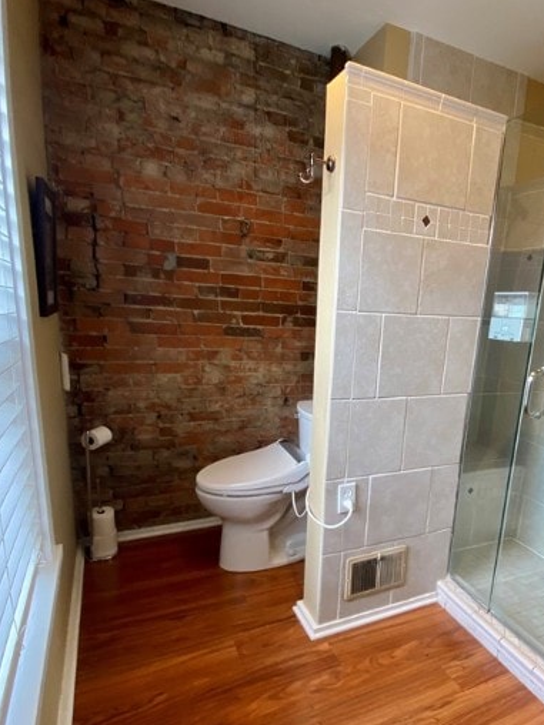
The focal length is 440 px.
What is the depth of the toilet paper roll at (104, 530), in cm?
212.3
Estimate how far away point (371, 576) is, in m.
1.76
